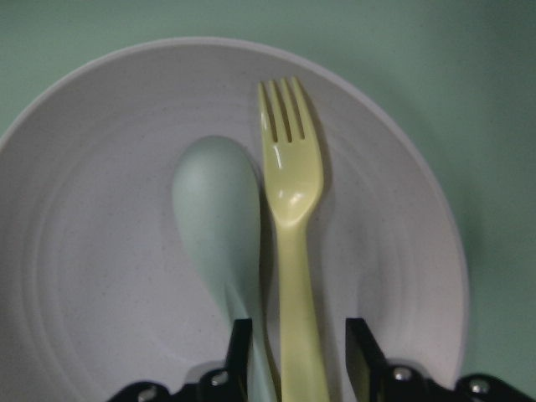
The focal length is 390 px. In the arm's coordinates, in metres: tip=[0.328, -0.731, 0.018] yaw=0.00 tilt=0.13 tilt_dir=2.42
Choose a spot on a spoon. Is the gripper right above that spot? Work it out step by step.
Spoon: pixel (216, 208)
Where the gripper would land: (298, 341)
Error right in the picture ≈ -0.031 m
Error up in the picture ≈ 0.056 m
Picture right, in the arm's axes = (cos(yaw), sin(yaw)) = (cos(0.00), sin(0.00)) = (1.000, 0.000)
Picture up, in the arm's axes = (-sin(yaw), cos(yaw)) = (0.000, 1.000)
Move = error right × picture right + error up × picture up = -0.031 × (1.000, 0.000) + 0.056 × (0.000, 1.000) = (-0.031, 0.056) m
Target = tip + move = (0.328, -0.731) + (-0.031, 0.056) = (0.297, -0.675) m
Length of the move = √((-0.031)² + 0.056²) = 0.064 m
Lined up (within 0.02 m)? 0.064 ≥ 0.02, so no
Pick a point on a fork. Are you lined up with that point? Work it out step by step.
Fork: pixel (291, 150)
Where the gripper would land: (298, 341)
Error right in the picture ≈ -0.001 m
Error up in the picture ≈ 0.079 m
Picture right, in the arm's axes = (cos(yaw), sin(yaw)) = (cos(0.00), sin(0.00)) = (1.000, 0.000)
Picture up, in the arm's axes = (-sin(yaw), cos(yaw)) = (0.000, 1.000)
Move = error right × picture right + error up × picture up = -0.001 × (1.000, 0.000) + 0.079 × (0.000, 1.000) = (-0.001, 0.079) m
Target = tip + move = (0.328, -0.731) + (-0.001, 0.079) = (0.327, -0.652) m
Length of the move = √((-0.001)² + 0.079²) = 0.079 m
Lined up (within 0.02 m)? 0.079 ≥ 0.02, so no
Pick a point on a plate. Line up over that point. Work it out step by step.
Plate: pixel (106, 307)
Where the gripper would land: (298, 341)
Error right in the picture ≈ -0.087 m
Error up in the picture ≈ 0.011 m
Picture right, in the arm's axes = (cos(yaw), sin(yaw)) = (cos(0.00), sin(0.00)) = (1.000, 0.000)
Picture up, in the arm's axes = (-sin(yaw), cos(yaw)) = (0.000, 1.000)
Move = error right × picture right + error up × picture up = -0.087 × (1.000, 0.000) + 0.011 × (0.000, 1.000) = (-0.087, 0.011) m
Target = tip + move = (0.328, -0.731) + (-0.087, 0.011) = (0.241, -0.720) m
Length of the move = √((-0.087)² + 0.011²) = 0.088 m
Lined up to begin with (within 0.02 m)? 0.088 ≥ 0.02, so no
